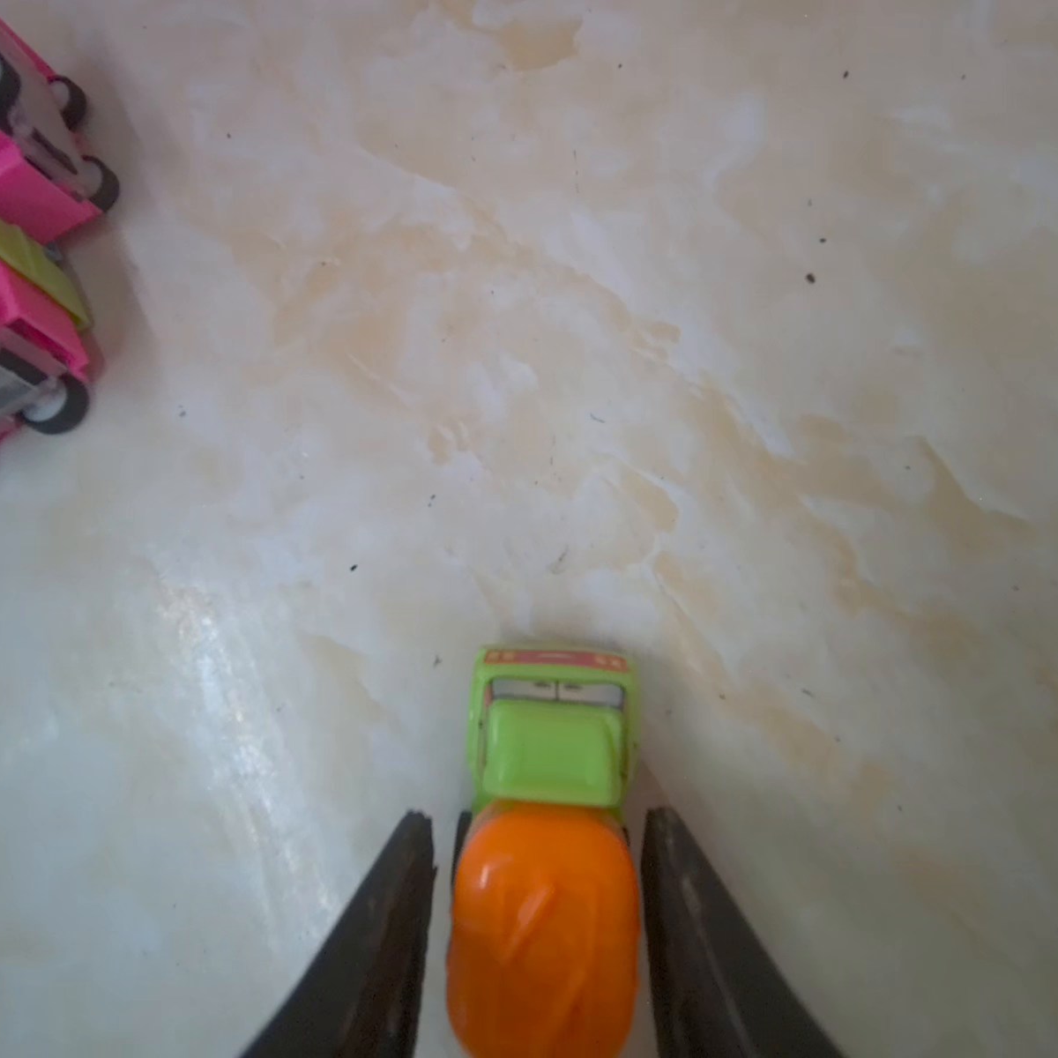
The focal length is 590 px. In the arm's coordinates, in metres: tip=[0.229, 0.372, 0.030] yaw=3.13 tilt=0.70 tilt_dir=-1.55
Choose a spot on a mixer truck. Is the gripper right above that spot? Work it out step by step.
Mixer truck: pixel (553, 733)
Going straight down, the gripper lands at: (529, 841)
Error right in the picture ≈ 0.004 m
Error up in the picture ≈ 0.016 m
Picture right, in the arm's axes = (cos(yaw), sin(yaw)) = (cos(3.13), sin(3.13)) = (-1.000, 0.012)
Picture up, in the arm's axes = (-sin(yaw), cos(yaw)) = (-0.012, -1.000)
Move = error right × picture right + error up × picture up = 0.004 × (-1.000, 0.012) + 0.016 × (-0.012, -1.000) = (-0.004, -0.016) m
New position = tip + move = (0.229, 0.372) + (-0.004, -0.016) = (0.225, 0.356) m
Distance to move = √((-0.004)² + (-0.016)²) = 0.016 m
Lined up (within 0.02 m)? 0.016 < 0.02, so yes
